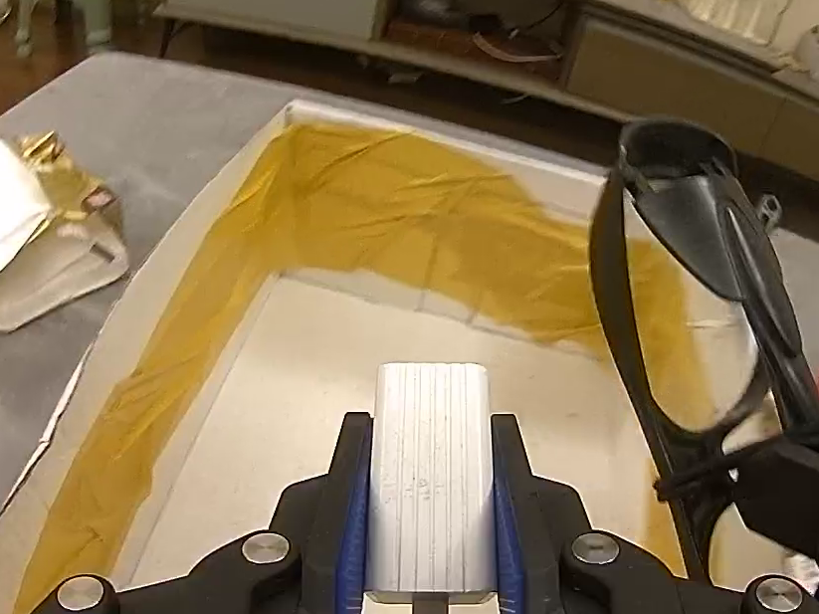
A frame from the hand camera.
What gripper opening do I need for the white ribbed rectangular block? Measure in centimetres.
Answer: 2.0 cm or so.
